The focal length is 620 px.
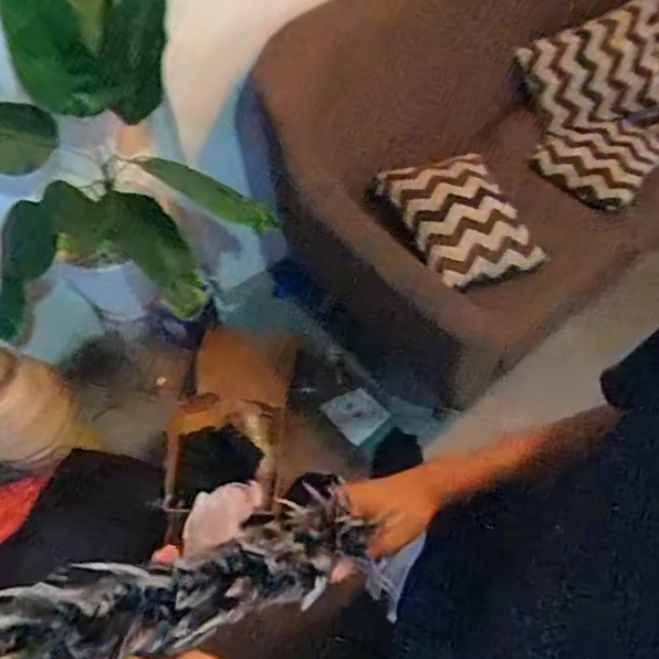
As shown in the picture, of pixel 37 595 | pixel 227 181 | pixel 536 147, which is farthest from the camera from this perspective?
pixel 536 147

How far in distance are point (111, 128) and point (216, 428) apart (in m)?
0.778

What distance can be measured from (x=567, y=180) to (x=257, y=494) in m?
1.167

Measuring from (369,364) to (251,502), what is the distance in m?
0.559

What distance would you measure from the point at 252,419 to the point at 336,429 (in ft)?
0.828

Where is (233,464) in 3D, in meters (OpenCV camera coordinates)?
(-0.234, 0.332, 1.516)

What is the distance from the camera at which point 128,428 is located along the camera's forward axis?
1707 mm

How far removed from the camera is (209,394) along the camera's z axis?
5.338 ft

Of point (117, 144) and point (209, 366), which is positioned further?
point (209, 366)

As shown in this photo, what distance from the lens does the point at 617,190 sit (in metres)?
1.723

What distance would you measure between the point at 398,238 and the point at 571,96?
30.31 inches

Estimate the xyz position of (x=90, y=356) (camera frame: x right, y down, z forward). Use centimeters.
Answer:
(-68.1, 7.7, 175.9)

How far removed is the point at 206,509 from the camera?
1.395 metres

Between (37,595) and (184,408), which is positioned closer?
(37,595)

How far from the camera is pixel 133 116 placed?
121.7cm

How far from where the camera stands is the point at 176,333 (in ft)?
6.052

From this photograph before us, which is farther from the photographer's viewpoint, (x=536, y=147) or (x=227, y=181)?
(x=536, y=147)

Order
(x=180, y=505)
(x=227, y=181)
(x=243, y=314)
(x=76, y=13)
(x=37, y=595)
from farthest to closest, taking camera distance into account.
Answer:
(x=243, y=314), (x=227, y=181), (x=180, y=505), (x=76, y=13), (x=37, y=595)

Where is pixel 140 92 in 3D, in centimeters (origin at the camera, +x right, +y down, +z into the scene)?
(-36.4, -45.8, 119.3)

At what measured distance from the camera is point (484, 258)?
1354mm

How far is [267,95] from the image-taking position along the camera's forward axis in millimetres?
1355

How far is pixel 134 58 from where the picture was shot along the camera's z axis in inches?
45.19

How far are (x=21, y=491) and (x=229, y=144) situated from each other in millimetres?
1062
